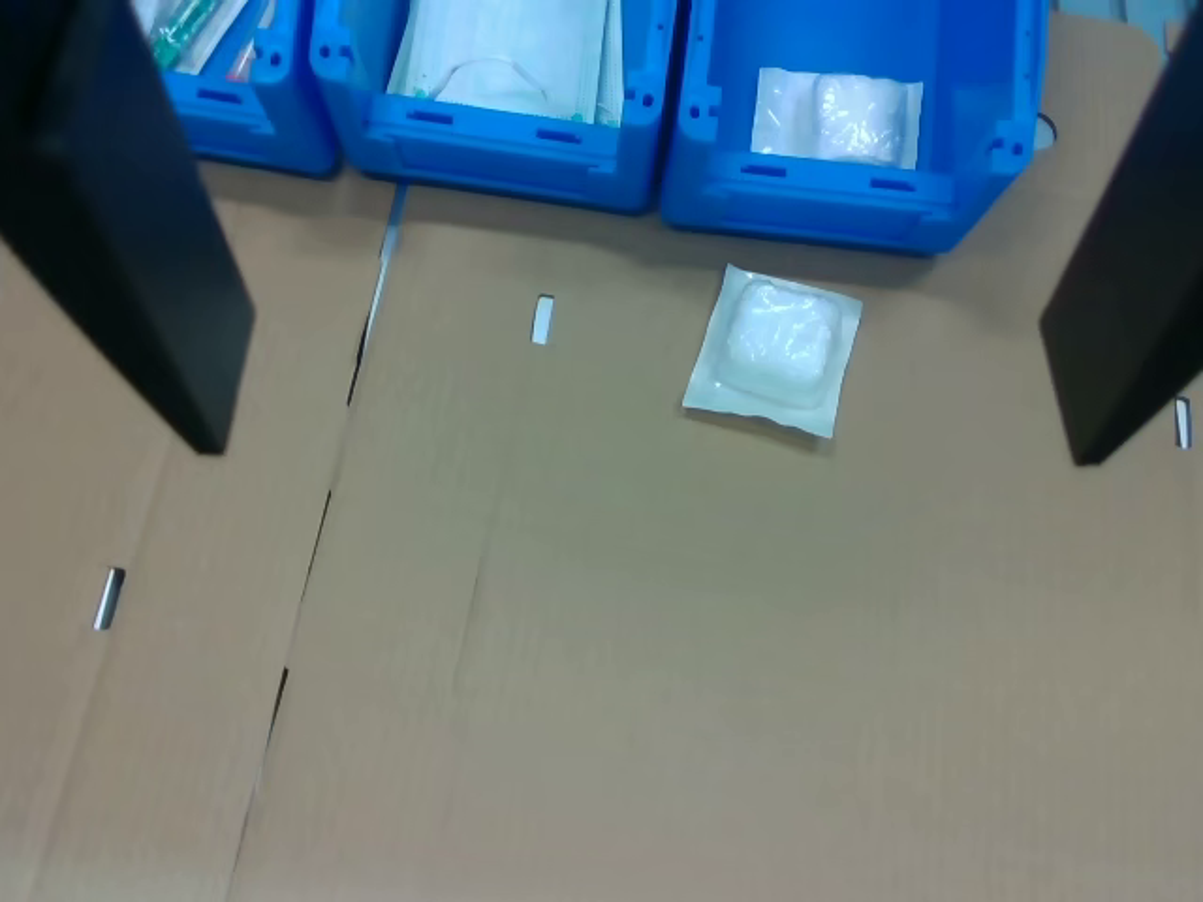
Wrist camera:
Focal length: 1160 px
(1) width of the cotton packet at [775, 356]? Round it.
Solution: 7 centimetres
